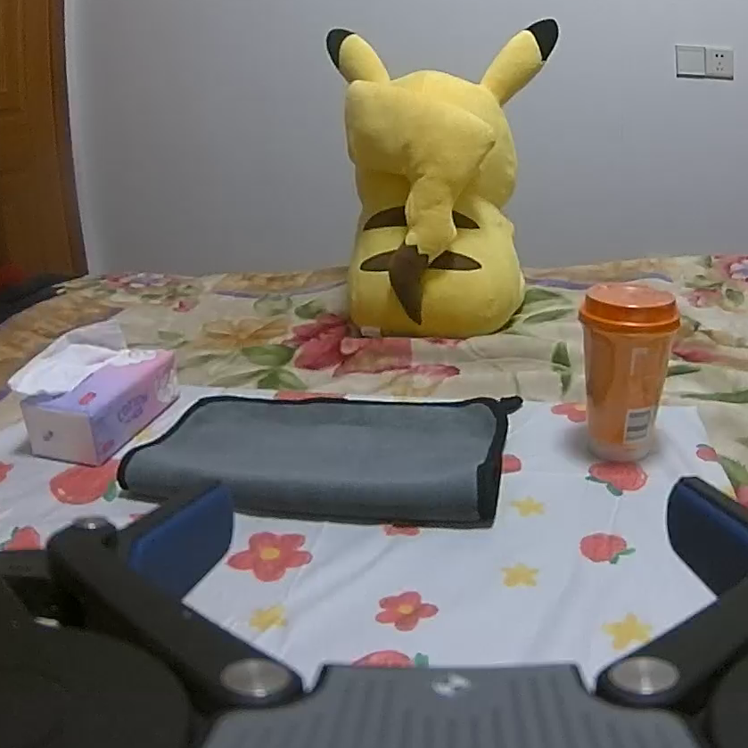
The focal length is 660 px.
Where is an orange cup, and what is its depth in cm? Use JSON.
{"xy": [630, 321], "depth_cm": 48.9}
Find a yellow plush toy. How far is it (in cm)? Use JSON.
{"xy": [428, 136], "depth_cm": 78.5}
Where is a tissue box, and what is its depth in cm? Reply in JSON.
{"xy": [81, 426], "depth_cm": 50.9}
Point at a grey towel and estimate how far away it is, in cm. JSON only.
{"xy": [423, 462], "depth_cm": 51.0}
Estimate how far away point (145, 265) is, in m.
2.019
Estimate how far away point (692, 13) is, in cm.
161.0
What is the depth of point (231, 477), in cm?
46.9
